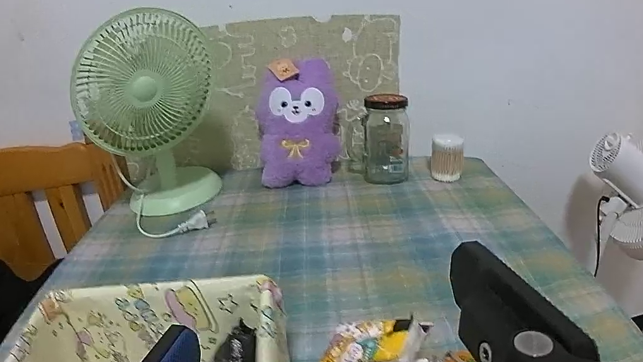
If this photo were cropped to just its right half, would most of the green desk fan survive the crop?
No

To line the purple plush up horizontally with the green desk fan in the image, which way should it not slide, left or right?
Right

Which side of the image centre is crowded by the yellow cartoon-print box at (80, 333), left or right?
Left

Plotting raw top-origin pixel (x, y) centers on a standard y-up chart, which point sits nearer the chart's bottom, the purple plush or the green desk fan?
The green desk fan

